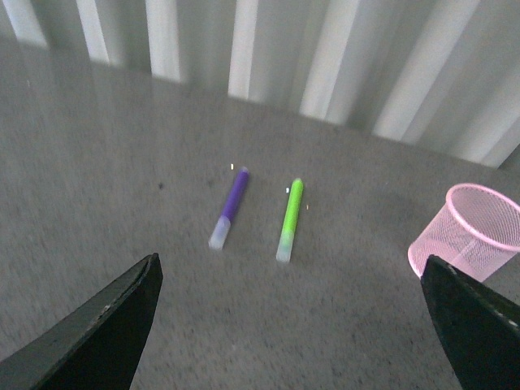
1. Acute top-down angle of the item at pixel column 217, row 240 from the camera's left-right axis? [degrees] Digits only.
77
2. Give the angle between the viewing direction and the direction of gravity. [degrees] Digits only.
48
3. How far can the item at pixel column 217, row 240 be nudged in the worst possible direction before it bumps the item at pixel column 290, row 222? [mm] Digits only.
58
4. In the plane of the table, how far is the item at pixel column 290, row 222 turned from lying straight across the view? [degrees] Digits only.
79
